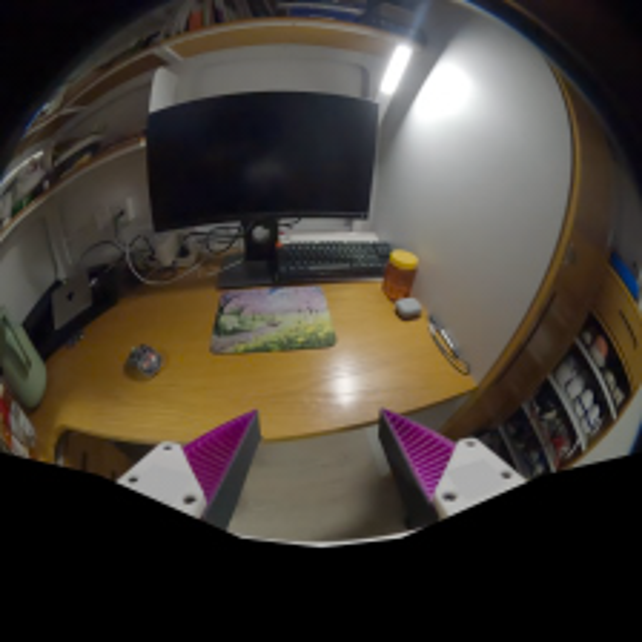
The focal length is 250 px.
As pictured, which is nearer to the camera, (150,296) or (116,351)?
(116,351)

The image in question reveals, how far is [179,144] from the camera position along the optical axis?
0.378 meters

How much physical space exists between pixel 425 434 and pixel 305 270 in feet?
1.896

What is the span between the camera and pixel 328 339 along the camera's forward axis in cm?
52.9

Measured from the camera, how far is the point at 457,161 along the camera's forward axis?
1.345 feet

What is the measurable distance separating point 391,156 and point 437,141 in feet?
0.745

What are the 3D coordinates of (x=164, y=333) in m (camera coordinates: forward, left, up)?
(0.497, 0.361, -0.032)

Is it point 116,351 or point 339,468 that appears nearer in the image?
point 116,351

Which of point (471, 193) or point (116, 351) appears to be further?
point (116, 351)

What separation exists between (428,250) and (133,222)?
968mm

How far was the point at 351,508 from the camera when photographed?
2.974 ft

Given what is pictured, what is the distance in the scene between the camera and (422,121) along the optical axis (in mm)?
457

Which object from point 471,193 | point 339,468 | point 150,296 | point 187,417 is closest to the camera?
point 187,417

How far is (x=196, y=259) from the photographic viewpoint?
0.747 m

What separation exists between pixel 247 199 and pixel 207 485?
57.8 cm

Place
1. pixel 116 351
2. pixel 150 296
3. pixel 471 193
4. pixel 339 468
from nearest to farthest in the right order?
pixel 471 193 → pixel 116 351 → pixel 150 296 → pixel 339 468

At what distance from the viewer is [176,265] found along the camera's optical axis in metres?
0.706

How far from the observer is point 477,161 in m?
0.356

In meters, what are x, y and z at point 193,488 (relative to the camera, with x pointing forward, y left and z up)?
(0.066, 0.047, -0.062)

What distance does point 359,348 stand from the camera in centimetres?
52.5

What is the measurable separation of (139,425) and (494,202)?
77.8 cm

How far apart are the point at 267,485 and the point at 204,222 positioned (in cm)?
110.3

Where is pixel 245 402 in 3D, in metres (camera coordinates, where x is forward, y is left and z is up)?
(0.402, 0.131, -0.142)
